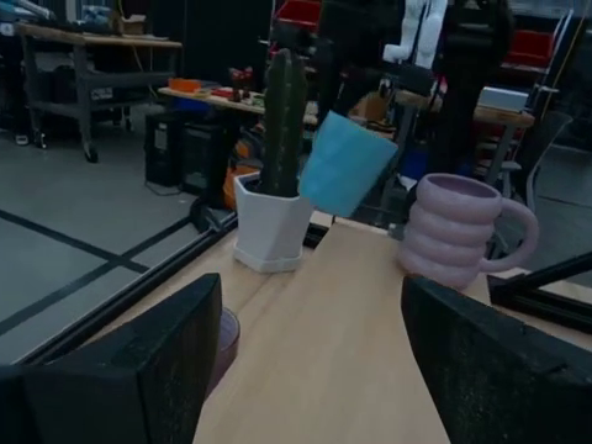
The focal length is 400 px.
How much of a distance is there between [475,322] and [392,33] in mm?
392

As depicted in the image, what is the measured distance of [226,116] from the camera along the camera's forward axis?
3.131 metres

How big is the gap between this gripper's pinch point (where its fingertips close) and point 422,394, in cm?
22.3

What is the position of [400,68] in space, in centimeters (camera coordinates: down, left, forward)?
(-16.0, -10.8, 41.9)

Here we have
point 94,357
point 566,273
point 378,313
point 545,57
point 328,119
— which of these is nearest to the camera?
point 94,357

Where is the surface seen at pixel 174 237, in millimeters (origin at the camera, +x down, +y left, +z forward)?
(97, 765, 2483)

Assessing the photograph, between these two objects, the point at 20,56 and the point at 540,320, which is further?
the point at 20,56

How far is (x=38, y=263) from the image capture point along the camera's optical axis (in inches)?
79.37

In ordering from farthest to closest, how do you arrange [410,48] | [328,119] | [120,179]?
[120,179]
[410,48]
[328,119]

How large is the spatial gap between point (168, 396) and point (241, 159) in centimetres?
271.9

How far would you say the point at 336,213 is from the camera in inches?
17.56

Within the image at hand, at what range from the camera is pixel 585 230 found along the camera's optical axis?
3278mm

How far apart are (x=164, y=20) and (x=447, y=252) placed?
4.470 m

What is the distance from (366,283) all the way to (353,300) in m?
0.042

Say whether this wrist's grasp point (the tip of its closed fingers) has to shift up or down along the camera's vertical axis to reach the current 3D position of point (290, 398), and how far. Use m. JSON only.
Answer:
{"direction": "down", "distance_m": 0.098}

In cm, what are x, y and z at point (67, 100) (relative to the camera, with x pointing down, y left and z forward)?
(-111.7, 210.4, 358.2)

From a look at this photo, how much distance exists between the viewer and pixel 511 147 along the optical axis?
2.742 meters

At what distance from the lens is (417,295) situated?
0.098 meters

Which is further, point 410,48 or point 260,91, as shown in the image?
point 260,91

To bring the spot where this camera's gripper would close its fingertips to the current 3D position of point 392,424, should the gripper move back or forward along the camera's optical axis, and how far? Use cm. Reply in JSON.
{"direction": "forward", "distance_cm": 15.0}

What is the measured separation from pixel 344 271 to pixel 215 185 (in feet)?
9.250

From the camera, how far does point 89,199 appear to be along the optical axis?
2.792 m

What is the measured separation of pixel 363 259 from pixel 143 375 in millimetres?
419

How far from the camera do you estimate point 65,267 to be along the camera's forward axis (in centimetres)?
202.9

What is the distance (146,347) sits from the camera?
0.210 ft

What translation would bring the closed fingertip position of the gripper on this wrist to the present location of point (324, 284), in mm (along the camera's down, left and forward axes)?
(42, -22, 292)

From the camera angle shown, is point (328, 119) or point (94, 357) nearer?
point (94, 357)
